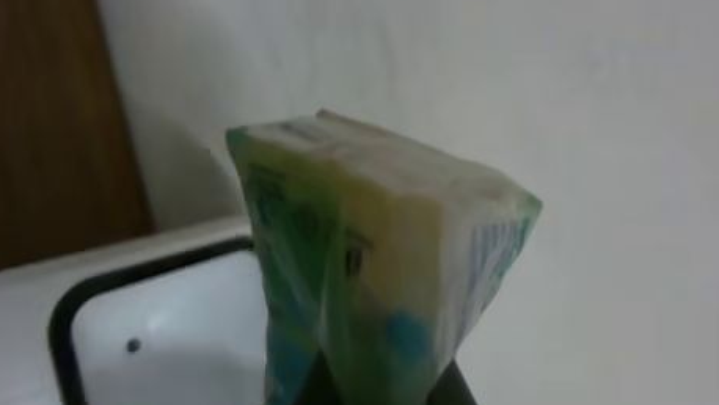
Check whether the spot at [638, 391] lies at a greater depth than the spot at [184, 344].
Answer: Yes
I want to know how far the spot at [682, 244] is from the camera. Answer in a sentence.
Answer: The camera is separated from the spot at [682, 244] by 19.9cm.
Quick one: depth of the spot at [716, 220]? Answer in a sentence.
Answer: From the look of it, the spot at [716, 220] is 19.3cm from the camera.
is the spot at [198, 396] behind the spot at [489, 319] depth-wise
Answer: No
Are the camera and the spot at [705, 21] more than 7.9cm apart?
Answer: Yes
